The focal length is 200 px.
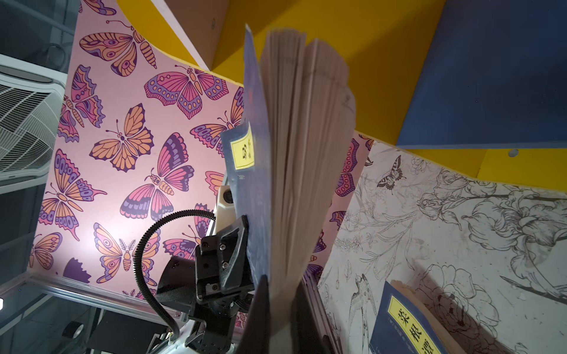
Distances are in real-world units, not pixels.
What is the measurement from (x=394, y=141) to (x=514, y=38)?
0.419 feet

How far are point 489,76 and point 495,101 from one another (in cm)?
2.6

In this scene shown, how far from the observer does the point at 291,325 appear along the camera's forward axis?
0.234 feet

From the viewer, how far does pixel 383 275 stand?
40.7cm

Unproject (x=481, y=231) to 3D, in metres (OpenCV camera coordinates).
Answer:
(0.274, 0.075, 0.268)

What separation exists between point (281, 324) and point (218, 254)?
0.193 metres

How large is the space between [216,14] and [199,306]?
37.0 cm

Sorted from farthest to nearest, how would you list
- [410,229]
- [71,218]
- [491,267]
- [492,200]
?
[71,218], [410,229], [492,200], [491,267]

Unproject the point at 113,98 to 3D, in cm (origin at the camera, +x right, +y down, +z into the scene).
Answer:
(-51.0, -21.6, 61.7)

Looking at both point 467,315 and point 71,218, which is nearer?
point 467,315

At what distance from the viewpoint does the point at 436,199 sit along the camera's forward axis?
345 millimetres

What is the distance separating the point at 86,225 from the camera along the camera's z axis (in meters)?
0.670

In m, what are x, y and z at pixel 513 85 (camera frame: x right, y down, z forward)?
(0.179, -0.061, 0.151)

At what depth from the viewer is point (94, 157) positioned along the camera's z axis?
0.641m

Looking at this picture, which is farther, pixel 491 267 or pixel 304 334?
pixel 491 267

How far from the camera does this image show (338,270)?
571 millimetres

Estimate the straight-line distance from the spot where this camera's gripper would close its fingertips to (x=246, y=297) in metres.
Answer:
0.224

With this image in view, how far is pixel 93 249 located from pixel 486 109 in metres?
1.004

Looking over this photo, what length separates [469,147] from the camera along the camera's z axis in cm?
17.7

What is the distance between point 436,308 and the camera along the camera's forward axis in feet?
0.962

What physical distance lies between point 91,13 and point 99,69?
0.145 m

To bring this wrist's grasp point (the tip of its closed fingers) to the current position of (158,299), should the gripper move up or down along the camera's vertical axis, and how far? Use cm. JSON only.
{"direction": "down", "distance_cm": 12.4}

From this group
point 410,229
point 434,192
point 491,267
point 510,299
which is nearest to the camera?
point 510,299

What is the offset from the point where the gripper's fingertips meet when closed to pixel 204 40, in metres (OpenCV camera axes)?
(-0.072, -0.173, 0.104)

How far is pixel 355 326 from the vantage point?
437mm

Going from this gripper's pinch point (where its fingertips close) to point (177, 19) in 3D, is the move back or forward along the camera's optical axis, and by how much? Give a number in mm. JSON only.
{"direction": "forward", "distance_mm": 48}

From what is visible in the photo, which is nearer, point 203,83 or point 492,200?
point 492,200
